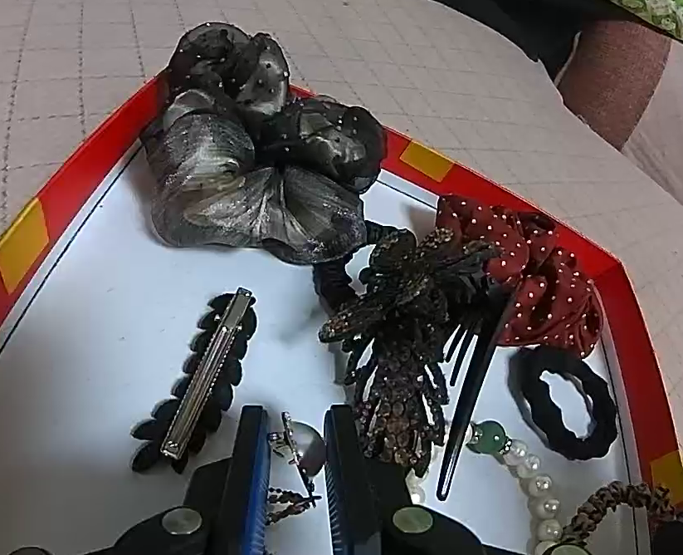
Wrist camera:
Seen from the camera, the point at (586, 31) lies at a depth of 56.1 centimeters.
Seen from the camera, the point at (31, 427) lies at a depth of 11.4 centimeters.
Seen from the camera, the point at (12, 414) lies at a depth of 11.3 centimeters.
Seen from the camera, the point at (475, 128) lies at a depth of 36.7 centimeters.
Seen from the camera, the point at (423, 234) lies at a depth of 23.5 centimeters.
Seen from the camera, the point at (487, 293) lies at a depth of 15.8 centimeters.
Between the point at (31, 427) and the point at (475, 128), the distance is 34.8 centimeters.
